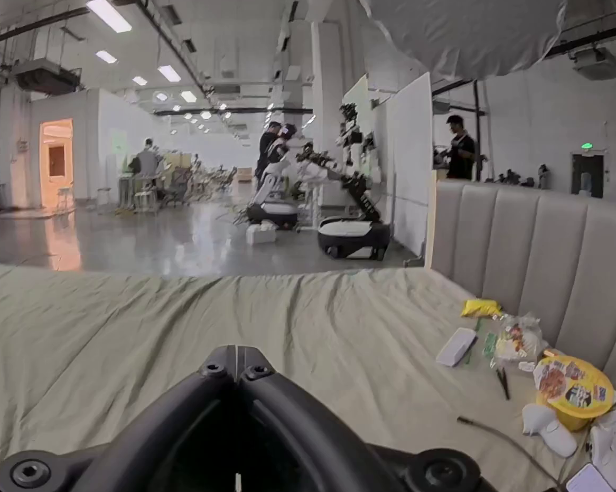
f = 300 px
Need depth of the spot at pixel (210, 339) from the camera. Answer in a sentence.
In this image, the depth of the spot at pixel (210, 339) is roughly 62.3 centimetres.
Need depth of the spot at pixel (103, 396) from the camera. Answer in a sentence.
In this image, the depth of the spot at pixel (103, 396) is roughly 38.3 centimetres.
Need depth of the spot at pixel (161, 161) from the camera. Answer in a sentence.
In this image, the depth of the spot at pixel (161, 161) is roughly 571.9 centimetres.
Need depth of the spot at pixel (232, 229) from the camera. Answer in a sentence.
In this image, the depth of the spot at pixel (232, 229) is roughly 420.0 centimetres.
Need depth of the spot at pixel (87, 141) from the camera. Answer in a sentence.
In this image, the depth of the spot at pixel (87, 141) is roughly 529.5 centimetres.
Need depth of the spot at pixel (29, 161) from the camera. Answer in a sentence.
In this image, the depth of the spot at pixel (29, 161) is roughly 486.6 centimetres.
